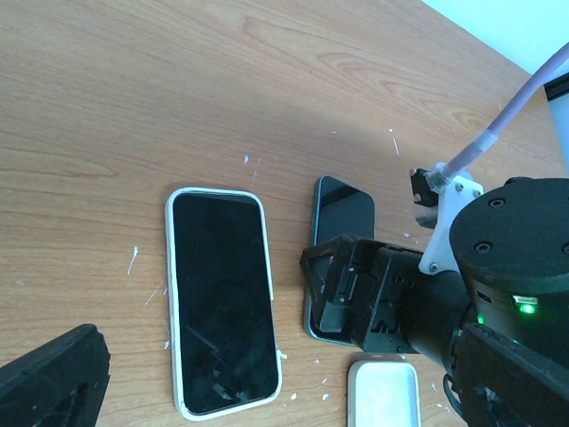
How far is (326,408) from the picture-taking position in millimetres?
290

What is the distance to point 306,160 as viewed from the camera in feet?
1.14

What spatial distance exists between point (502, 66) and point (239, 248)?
65.4 centimetres

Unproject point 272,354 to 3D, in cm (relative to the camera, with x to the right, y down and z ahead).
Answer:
(-0.9, 10.0, 26.3)

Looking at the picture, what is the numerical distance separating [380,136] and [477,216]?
28.0 cm

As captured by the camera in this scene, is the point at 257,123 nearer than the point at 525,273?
No

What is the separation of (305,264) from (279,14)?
0.857 feet

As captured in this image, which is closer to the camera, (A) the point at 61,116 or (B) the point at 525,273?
(B) the point at 525,273

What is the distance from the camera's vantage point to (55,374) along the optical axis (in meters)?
0.07

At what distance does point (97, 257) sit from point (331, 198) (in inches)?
7.98

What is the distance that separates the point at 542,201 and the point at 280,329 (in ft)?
0.65

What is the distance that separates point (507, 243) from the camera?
13.5 centimetres

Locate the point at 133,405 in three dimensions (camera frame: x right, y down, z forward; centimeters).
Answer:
(-9.1, 11.5, 21.8)

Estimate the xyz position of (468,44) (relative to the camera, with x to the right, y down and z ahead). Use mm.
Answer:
(307, -283, 618)

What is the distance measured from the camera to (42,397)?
6.9cm

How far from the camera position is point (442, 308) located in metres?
0.21

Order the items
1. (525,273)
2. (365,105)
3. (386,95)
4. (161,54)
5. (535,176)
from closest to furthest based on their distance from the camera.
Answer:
(525,273)
(161,54)
(365,105)
(386,95)
(535,176)

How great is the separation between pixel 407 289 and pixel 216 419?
15.1cm

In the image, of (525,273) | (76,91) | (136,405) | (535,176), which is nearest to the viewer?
(525,273)

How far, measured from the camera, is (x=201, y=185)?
280mm

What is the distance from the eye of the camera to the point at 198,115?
29.6cm

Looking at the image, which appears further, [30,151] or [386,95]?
[386,95]

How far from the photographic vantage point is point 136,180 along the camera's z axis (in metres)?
0.25
